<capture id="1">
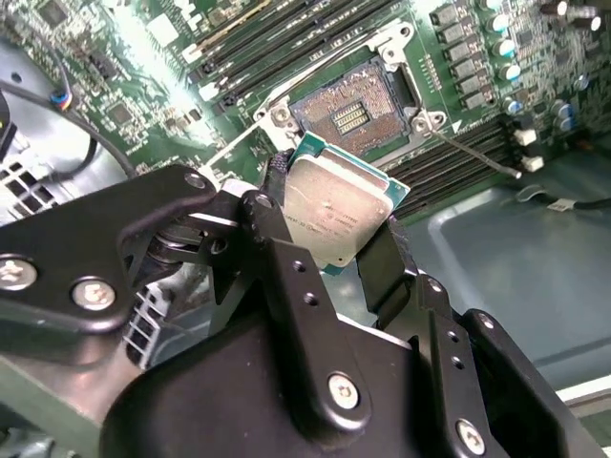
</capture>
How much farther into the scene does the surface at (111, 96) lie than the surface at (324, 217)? approx. 72mm
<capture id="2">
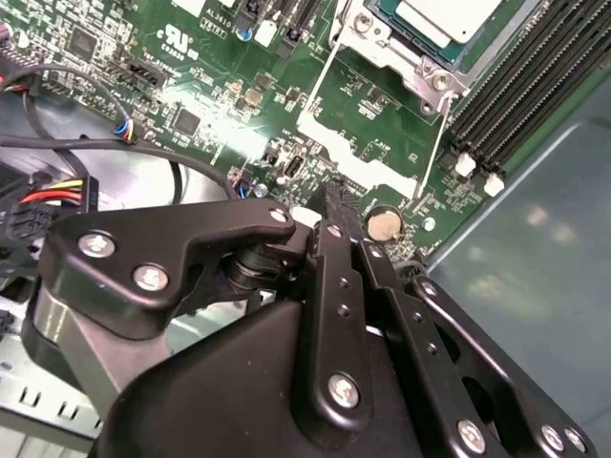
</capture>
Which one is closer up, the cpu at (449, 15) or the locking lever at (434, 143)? the cpu
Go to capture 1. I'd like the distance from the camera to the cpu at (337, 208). approx. 148mm
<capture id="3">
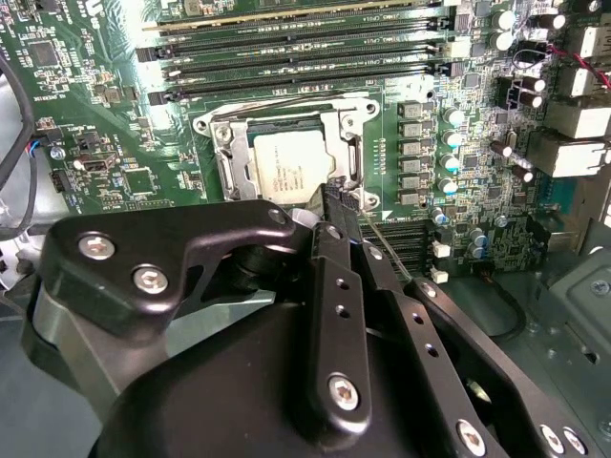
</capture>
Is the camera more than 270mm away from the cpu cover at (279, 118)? no
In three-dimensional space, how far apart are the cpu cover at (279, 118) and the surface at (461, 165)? approx. 110mm
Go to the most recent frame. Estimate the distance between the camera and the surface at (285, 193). approx. 222mm
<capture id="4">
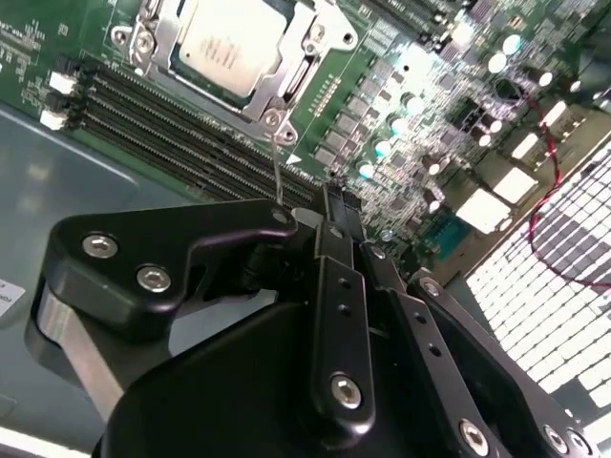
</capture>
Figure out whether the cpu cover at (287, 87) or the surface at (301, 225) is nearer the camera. the surface at (301, 225)
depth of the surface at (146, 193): approx. 207mm
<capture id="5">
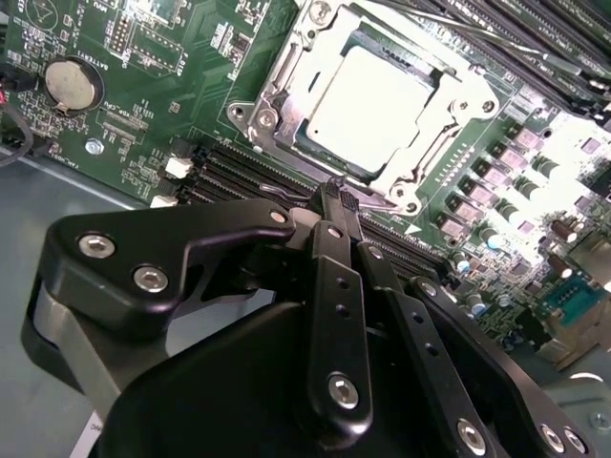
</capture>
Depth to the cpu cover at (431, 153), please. approx. 169mm
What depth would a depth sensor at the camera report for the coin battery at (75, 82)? approx. 155mm
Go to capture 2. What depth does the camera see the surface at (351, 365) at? approx. 72mm
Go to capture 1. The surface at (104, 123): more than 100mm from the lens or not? yes
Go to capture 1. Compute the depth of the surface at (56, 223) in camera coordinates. approx. 71mm
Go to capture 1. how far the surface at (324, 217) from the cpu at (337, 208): approx. 6mm
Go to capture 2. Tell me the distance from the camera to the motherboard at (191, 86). approx. 188mm
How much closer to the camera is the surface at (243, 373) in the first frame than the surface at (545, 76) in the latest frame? 88mm
